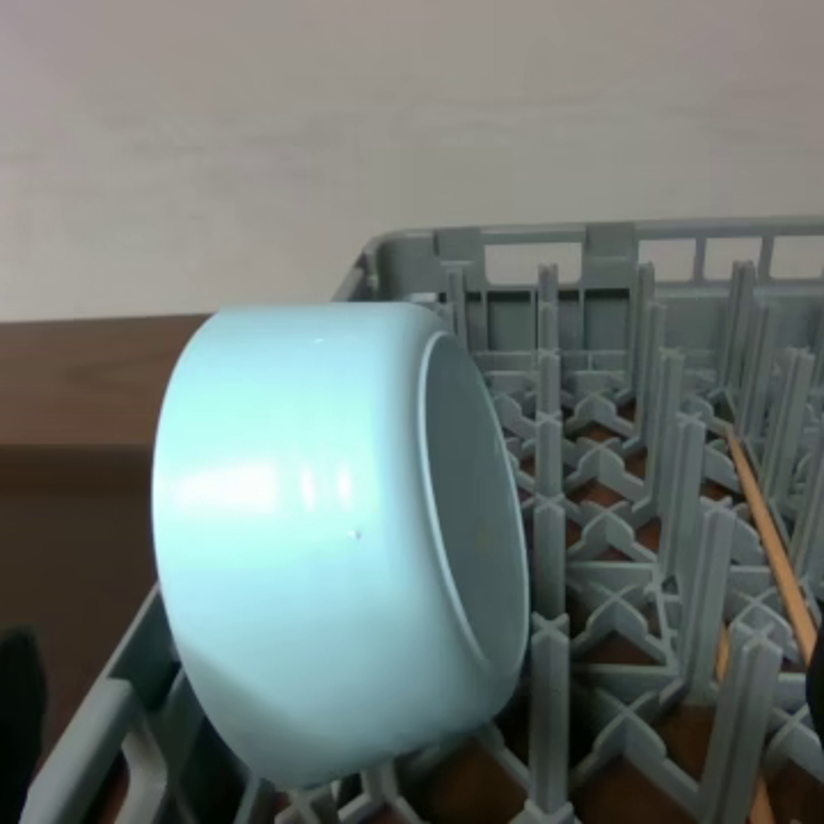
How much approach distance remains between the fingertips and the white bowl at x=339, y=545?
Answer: Around 4.0 cm forward.
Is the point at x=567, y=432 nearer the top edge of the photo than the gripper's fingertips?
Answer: Yes.
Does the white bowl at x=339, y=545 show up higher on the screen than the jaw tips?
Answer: Yes.
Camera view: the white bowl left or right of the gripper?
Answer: Going by the photo, left.
